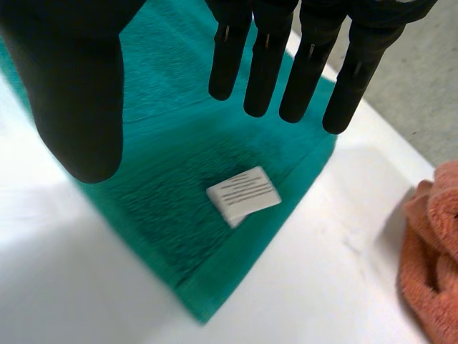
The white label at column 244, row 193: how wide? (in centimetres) Roughly 2.5 centimetres.
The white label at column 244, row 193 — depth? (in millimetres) It's about 169 millimetres away.
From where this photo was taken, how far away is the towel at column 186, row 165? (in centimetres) Around 16.2 centimetres.
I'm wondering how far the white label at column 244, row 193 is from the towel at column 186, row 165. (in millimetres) About 38 millimetres, straight-line.
